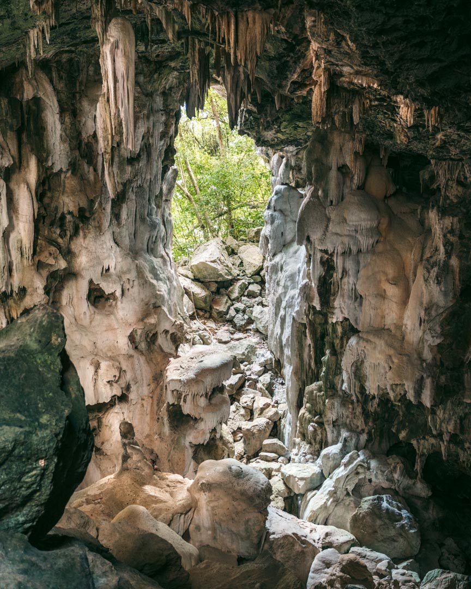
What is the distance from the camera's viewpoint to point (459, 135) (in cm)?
519

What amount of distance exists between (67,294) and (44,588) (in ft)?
19.1

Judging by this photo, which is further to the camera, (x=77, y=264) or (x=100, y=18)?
(x=77, y=264)

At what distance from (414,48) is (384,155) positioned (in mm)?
3873

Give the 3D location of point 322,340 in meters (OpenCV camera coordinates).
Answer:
(1.49, 0.78, 8.90)

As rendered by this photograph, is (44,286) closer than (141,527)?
No

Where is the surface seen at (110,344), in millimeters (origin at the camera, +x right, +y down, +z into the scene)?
(-1933, 782, 8031)

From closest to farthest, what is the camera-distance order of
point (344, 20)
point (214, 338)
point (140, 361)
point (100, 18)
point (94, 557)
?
point (94, 557), point (344, 20), point (100, 18), point (140, 361), point (214, 338)

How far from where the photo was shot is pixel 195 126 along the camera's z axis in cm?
1491

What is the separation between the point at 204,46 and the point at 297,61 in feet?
3.18

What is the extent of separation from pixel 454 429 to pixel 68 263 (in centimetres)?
575

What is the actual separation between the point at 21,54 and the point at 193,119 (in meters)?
9.59

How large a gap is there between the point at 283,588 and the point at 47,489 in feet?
7.75

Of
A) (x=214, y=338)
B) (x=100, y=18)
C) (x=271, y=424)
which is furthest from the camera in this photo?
(x=214, y=338)

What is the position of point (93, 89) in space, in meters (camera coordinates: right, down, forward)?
(-1.92, -2.77, 7.02)

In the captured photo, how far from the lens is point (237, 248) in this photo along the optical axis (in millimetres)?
14344

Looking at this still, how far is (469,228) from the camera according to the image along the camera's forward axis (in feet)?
21.1

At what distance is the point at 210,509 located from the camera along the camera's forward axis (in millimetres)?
5188

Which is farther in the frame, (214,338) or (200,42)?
(214,338)

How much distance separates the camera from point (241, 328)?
42.0 feet

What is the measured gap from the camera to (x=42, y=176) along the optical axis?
6844 millimetres

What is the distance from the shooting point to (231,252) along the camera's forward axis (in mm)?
14312

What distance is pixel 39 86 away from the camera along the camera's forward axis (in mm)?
6488
